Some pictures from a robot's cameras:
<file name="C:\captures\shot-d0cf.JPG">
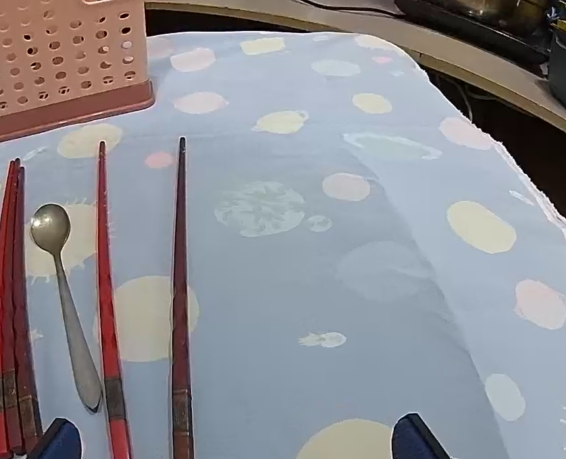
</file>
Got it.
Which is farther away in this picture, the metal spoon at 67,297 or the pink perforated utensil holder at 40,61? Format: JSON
{"answer": "pink perforated utensil holder"}
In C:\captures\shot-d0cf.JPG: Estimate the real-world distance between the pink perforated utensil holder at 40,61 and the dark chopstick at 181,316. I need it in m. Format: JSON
{"answer_m": 0.253}
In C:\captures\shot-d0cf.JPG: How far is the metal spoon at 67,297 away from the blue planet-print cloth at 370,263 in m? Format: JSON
{"answer_m": 0.157}
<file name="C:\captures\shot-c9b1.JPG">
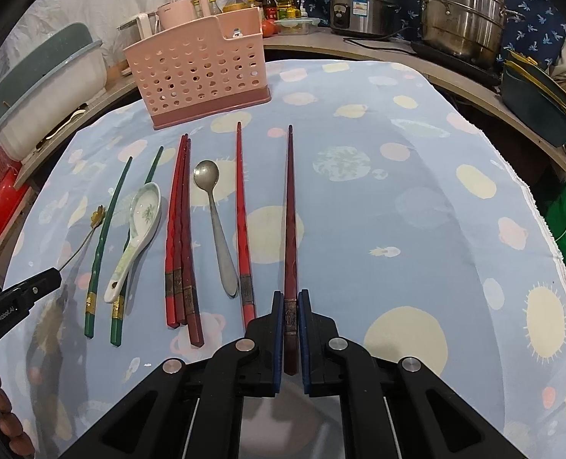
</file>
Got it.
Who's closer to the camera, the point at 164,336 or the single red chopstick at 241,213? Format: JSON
{"answer": "point at 164,336"}
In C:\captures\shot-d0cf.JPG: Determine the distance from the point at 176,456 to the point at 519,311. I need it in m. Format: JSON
{"answer_m": 0.182}
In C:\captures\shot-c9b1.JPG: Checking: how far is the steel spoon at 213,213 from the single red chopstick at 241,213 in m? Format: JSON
{"answer_m": 0.027}
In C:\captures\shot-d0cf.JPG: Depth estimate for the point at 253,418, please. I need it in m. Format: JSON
{"answer_m": 0.150}
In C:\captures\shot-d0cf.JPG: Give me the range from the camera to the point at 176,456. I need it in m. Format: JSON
{"answer_m": 0.133}
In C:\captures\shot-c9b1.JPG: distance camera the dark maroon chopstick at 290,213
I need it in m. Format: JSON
{"answer_m": 0.173}
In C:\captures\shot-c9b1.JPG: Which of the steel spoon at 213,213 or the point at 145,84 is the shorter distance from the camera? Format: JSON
{"answer": "steel spoon at 213,213"}
